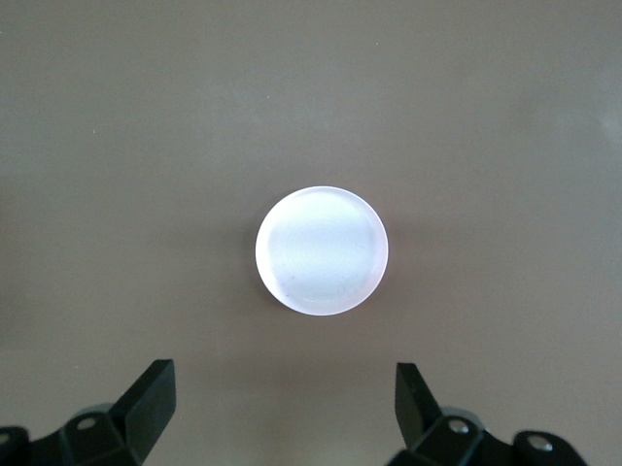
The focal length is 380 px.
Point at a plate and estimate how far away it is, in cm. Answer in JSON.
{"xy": [323, 245], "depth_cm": 53.5}
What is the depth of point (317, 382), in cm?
57.7
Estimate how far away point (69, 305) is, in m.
0.55
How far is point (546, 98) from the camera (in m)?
0.51
